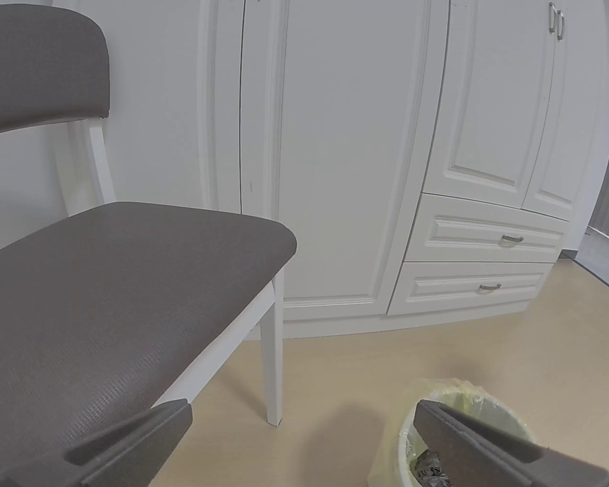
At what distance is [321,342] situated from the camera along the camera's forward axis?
2.270 ft

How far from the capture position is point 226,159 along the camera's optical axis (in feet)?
1.493

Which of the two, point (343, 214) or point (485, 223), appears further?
point (485, 223)

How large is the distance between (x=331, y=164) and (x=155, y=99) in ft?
1.153

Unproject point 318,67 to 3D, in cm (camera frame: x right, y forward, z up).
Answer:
(2.6, 41.3, 32.2)

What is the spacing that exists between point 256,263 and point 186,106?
367mm

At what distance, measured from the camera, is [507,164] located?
555 millimetres

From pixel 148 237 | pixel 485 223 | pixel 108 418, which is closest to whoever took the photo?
pixel 108 418

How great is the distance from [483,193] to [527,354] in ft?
2.010

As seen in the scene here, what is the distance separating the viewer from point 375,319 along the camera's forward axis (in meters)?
0.716

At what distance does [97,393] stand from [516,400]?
891mm

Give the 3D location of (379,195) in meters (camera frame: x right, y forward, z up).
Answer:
(0.163, 0.540, 0.108)

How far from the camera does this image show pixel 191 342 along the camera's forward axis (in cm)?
13.0

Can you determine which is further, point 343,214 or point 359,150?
point 343,214

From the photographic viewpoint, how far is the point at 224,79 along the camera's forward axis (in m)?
0.395

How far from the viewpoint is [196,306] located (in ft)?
0.491

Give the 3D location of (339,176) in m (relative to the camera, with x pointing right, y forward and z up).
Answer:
(0.070, 0.509, 0.137)

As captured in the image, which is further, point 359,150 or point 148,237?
point 359,150

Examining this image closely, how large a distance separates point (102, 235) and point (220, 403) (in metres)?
0.448

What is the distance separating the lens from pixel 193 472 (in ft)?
1.069

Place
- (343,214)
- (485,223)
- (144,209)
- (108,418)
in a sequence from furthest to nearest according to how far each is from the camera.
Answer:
1. (485,223)
2. (343,214)
3. (144,209)
4. (108,418)

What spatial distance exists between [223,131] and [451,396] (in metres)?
0.578

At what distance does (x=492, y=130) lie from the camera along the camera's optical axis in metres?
0.509
